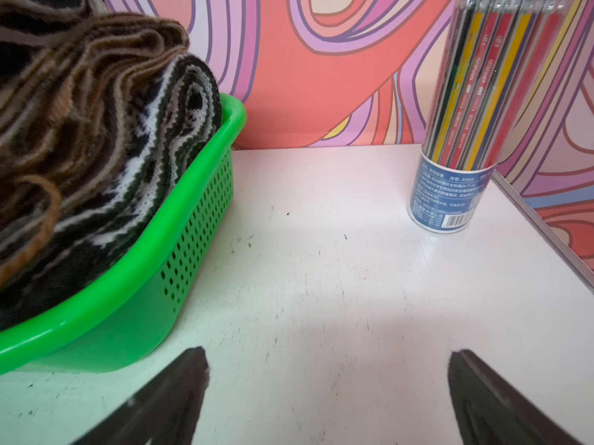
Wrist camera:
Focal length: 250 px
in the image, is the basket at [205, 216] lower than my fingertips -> no
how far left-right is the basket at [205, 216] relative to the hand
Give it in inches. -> 4.3 inches left
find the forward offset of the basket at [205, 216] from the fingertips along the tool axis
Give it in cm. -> 12.5 centimeters
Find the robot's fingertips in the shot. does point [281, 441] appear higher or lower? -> lower
